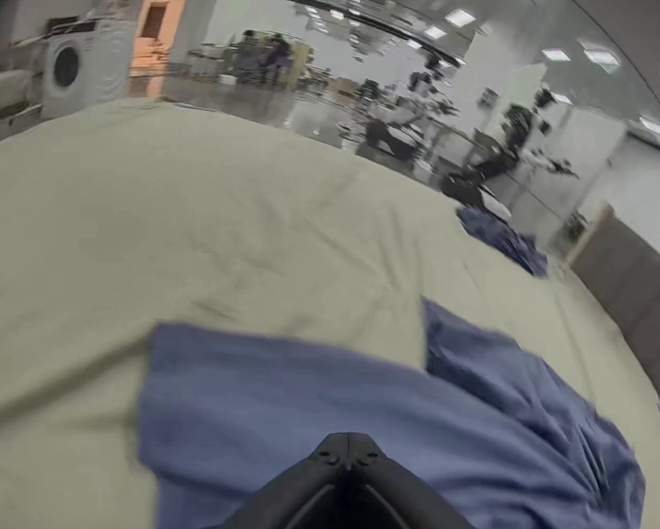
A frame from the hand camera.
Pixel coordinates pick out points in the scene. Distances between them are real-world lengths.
Query: For the log: distance between the spot at <207, 303> and the spot at <403, 183>?
Result: Approximately 29.9 inches
Query: For the log: distance between the spot at <153, 101> and the spot at <409, 237>?
Result: Approximately 35.3 inches
Query: For the log: distance between the spot at <100, 407> and the spot at <112, 269>?
Result: Approximately 5.1 inches
